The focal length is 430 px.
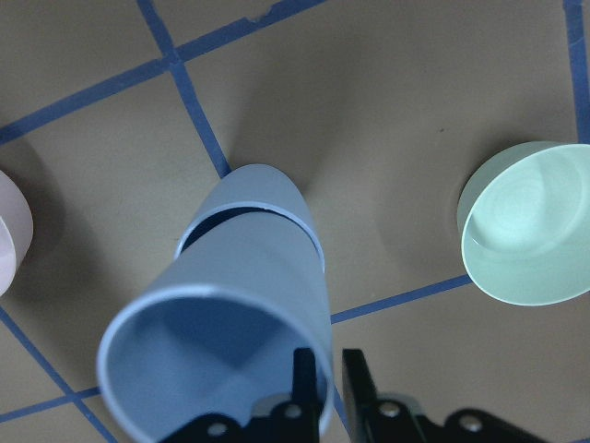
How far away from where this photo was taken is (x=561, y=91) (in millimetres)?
281

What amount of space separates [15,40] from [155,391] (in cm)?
24.1

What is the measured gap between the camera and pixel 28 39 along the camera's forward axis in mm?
268

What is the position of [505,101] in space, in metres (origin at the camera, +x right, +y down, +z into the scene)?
(0.137, -0.078, 0.284)

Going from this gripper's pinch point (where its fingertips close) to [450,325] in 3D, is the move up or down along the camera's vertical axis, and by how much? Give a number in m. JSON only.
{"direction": "down", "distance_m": 0.033}

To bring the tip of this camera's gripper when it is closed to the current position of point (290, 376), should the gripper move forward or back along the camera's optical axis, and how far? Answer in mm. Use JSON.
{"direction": "forward", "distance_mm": 26}

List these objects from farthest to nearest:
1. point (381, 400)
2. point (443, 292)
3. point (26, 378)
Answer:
1. point (26, 378)
2. point (443, 292)
3. point (381, 400)

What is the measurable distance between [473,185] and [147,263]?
0.25 meters

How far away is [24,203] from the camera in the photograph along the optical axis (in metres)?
0.30

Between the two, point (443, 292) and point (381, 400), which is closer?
point (381, 400)

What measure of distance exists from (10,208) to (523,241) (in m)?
0.37

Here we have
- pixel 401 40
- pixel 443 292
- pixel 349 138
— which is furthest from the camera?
pixel 443 292

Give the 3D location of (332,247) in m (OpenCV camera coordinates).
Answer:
(0.025, 0.023, 0.336)

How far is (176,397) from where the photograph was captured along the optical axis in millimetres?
172

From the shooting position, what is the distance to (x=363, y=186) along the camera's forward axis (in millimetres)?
312

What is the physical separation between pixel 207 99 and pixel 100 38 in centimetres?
7.4

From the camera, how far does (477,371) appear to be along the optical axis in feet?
1.30

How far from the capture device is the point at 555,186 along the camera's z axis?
0.31m

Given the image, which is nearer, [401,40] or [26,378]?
[401,40]

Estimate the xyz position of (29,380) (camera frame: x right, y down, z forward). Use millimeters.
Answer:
(-257, 154, 403)

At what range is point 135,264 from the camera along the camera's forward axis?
0.34 meters

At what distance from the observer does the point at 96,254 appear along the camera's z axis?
0.34 m

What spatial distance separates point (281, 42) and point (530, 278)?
24.6 centimetres

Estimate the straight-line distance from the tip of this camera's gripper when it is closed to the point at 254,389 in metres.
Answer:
0.04

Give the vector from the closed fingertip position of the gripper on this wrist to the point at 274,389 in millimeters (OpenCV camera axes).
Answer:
(-22, 14, 25)

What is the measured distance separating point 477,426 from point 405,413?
1.8cm

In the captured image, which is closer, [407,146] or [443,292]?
[407,146]
